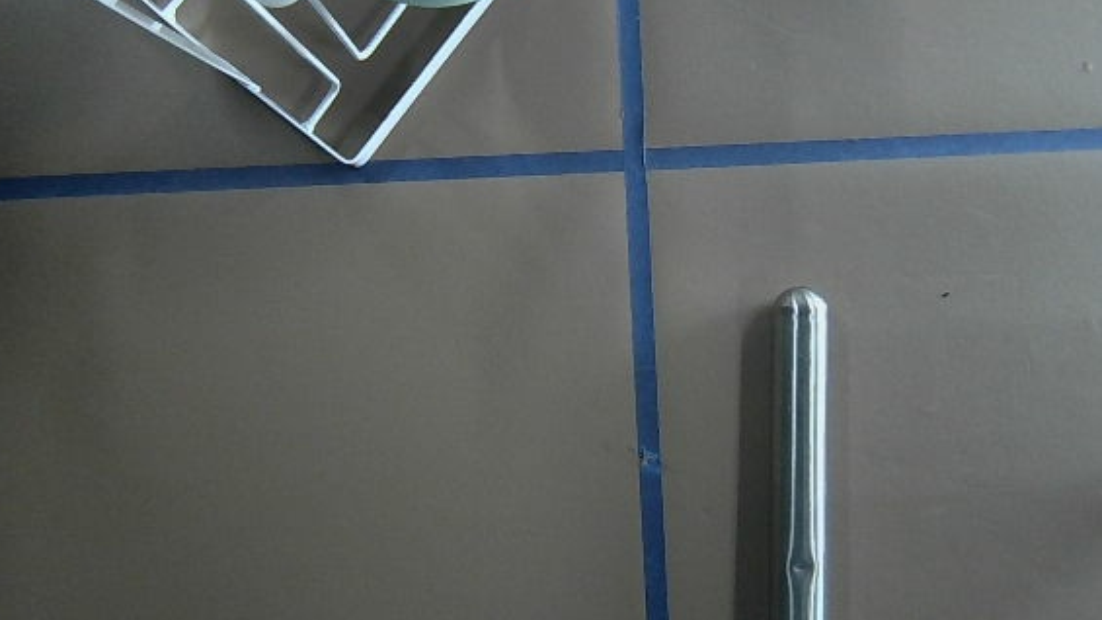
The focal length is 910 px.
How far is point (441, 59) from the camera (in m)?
0.399
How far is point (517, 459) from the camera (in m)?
0.401
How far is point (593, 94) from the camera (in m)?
0.402
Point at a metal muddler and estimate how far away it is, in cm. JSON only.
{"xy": [798, 519], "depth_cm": 38.9}
